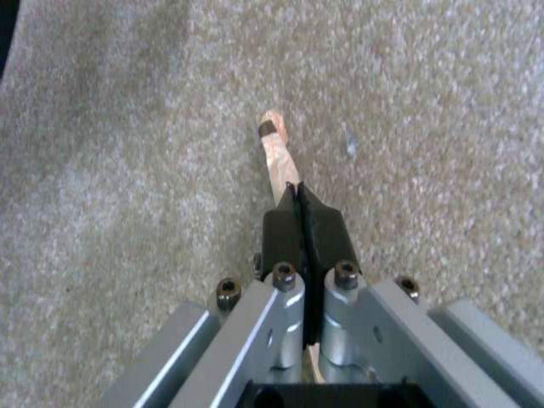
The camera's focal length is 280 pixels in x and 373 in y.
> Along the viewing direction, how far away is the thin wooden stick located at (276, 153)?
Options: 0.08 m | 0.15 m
0.15 m
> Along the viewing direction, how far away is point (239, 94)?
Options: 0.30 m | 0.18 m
0.18 m
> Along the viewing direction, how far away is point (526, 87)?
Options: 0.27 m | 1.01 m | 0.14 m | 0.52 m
0.14 m
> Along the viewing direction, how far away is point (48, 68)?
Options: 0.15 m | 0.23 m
0.23 m
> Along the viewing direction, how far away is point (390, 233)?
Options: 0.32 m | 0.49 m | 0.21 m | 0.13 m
0.13 m
